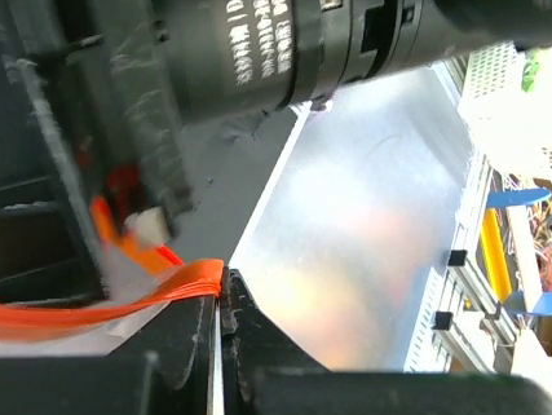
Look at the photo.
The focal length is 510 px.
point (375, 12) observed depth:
12.1cm
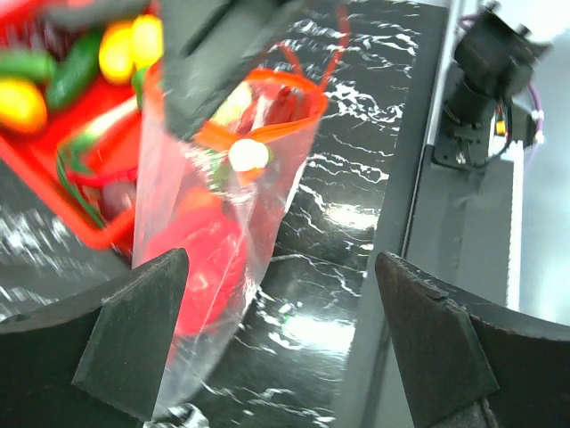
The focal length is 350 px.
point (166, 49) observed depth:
14.9cm
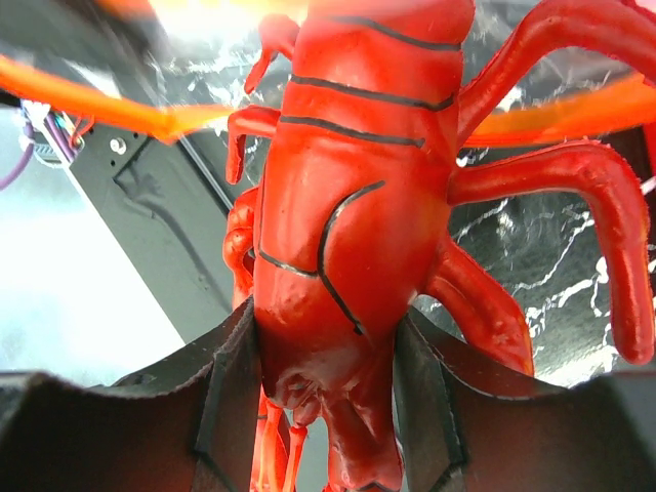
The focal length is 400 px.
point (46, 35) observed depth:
7.6cm
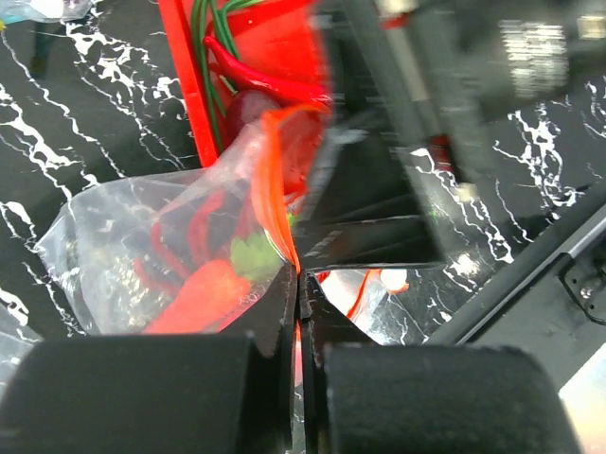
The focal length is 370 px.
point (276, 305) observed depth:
10.4cm
